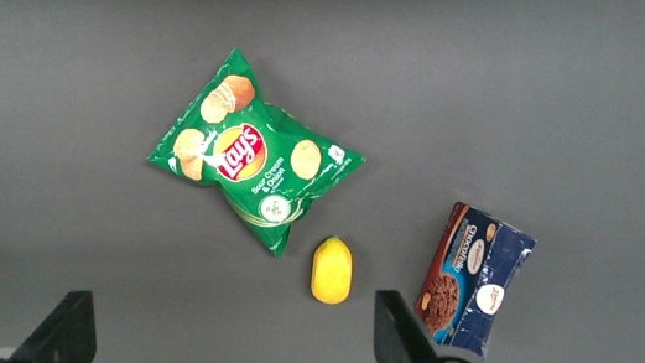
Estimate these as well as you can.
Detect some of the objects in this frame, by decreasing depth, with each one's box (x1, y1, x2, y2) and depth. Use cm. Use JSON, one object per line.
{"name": "yellow lemon", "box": [311, 237, 353, 305], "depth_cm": 57.5}
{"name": "green chip bag", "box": [147, 48, 365, 256], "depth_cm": 55.0}

